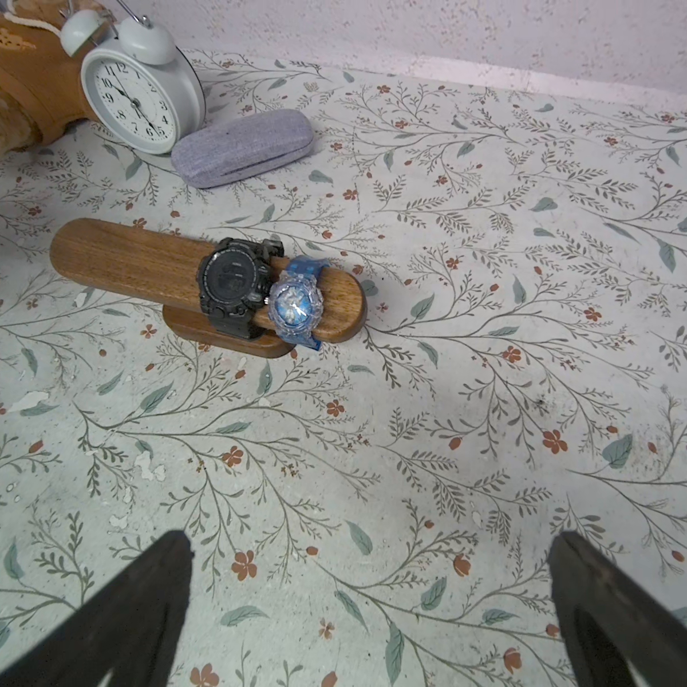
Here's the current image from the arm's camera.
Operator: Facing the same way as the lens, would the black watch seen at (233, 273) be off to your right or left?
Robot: left
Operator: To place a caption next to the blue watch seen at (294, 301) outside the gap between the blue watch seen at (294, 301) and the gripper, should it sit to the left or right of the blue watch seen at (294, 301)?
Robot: left
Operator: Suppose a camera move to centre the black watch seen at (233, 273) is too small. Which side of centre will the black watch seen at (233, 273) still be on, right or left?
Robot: left
